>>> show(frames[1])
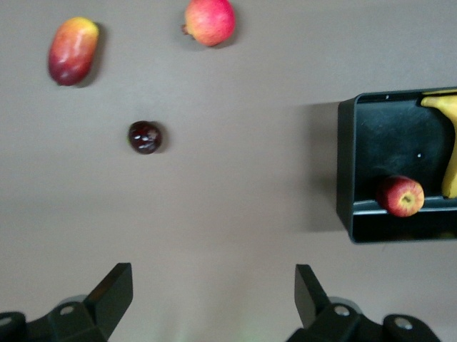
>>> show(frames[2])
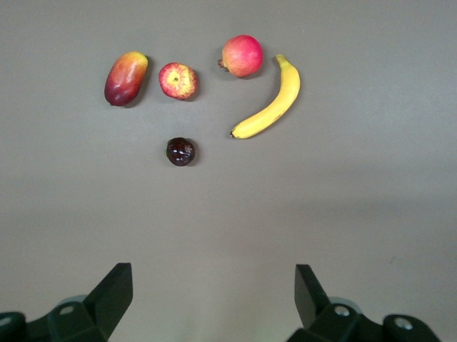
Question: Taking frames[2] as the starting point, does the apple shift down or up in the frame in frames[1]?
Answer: down

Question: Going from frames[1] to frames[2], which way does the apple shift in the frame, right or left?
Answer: left

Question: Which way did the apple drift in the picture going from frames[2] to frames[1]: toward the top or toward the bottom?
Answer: toward the bottom

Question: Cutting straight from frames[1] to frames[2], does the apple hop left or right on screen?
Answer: left

